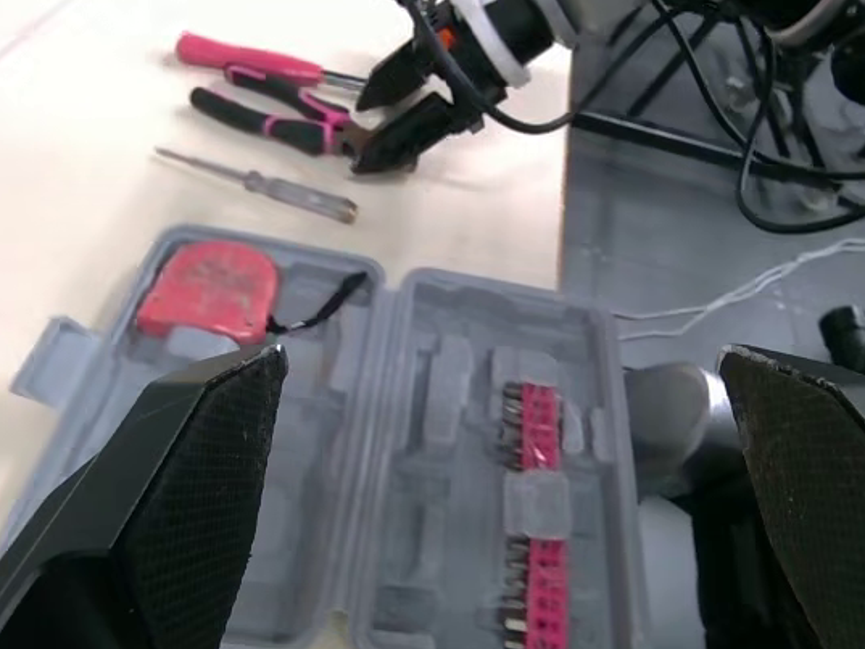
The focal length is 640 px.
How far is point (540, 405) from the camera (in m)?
0.31
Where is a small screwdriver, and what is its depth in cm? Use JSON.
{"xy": [302, 197], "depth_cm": 38.0}
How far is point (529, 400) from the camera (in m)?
0.31
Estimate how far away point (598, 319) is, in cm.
34.7
